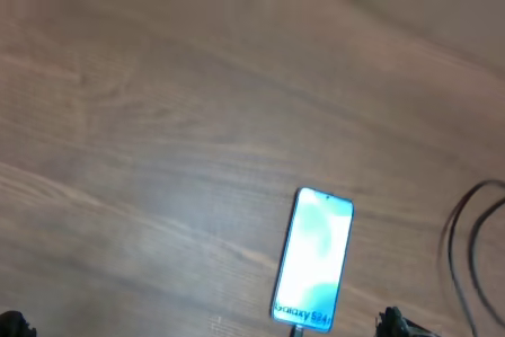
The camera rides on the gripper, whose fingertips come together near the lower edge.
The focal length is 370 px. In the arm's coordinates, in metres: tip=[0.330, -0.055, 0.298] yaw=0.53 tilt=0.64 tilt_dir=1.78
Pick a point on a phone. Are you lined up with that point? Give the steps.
Phone: pixel (318, 230)
Spot straight below the gripper: (140, 275)
Gap right in the image ≈ 0.205 m
Gap up in the image ≈ 0.053 m
Image right, in the arm's axes = (cos(yaw), sin(yaw)) = (cos(0.53), sin(0.53)) = (0.863, 0.506)
Image up, in the arm's axes = (-sin(yaw), cos(yaw)) = (-0.506, 0.863)
Move = gap right × image right + gap up × image up = 0.205 × (0.863, 0.506) + 0.053 × (-0.506, 0.863) = (0.150, 0.149) m
Goal = tip + move = (0.330, -0.055) + (0.150, 0.149) = (0.480, 0.094) m
Length of the move = √(0.150² + 0.149²) = 0.211 m
Lined up (within 0.02 m)? 0.211 ≥ 0.02, so no
